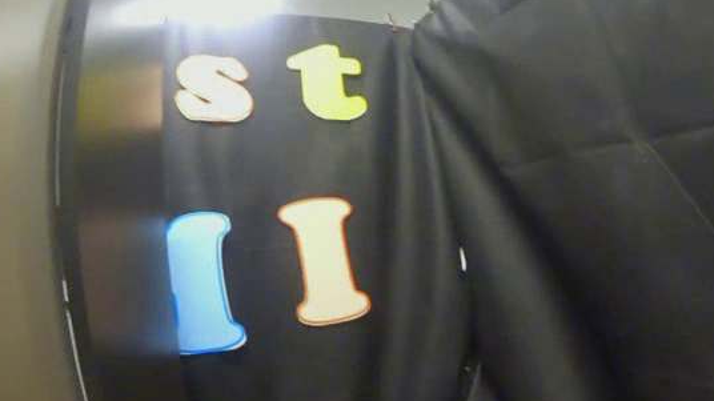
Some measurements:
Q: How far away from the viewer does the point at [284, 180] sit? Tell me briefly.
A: In this image, the depth of the point at [284, 180] is roughly 0.913 meters.
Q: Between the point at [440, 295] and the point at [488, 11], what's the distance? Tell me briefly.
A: Measured in 3D, the distance from the point at [440, 295] to the point at [488, 11] is 0.735 meters.
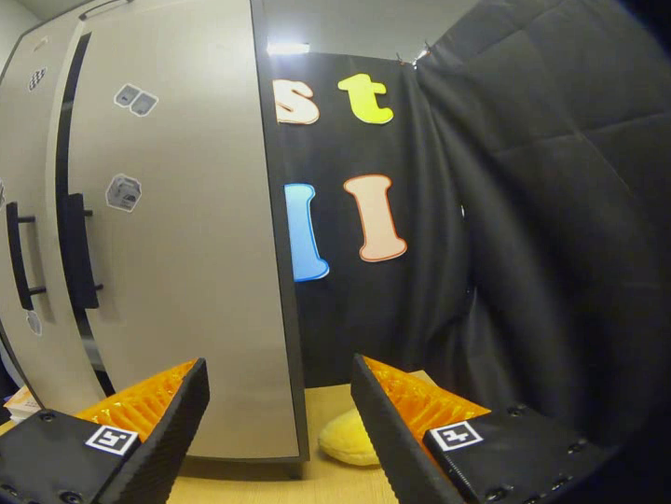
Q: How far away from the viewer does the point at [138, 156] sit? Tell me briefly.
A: In this image, the depth of the point at [138, 156] is roughly 0.247 meters.
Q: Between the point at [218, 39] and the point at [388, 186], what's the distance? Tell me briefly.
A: Measured in 3D, the distance from the point at [218, 39] to the point at [388, 186] is 0.778 meters.
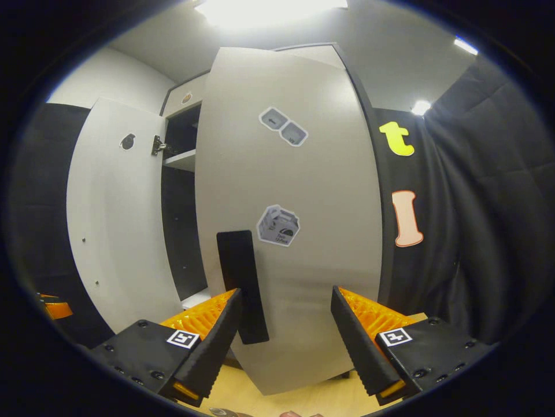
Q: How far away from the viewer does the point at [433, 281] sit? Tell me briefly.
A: In this image, the depth of the point at [433, 281] is roughly 0.627 meters.
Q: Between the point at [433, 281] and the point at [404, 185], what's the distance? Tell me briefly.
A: Measured in 3D, the distance from the point at [433, 281] to the point at [404, 185] is 0.610 meters.
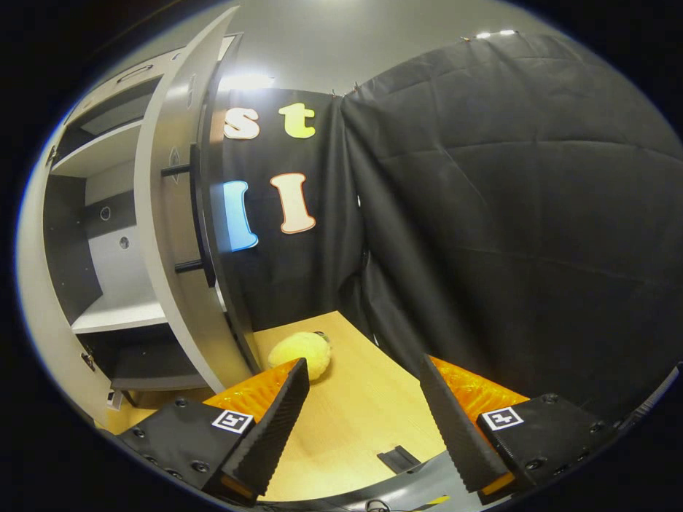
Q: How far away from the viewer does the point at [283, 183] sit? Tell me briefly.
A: In this image, the depth of the point at [283, 183] is roughly 0.951 meters.
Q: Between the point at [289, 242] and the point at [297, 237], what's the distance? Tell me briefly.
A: Measured in 3D, the distance from the point at [289, 242] to the point at [297, 237] is 0.051 meters.
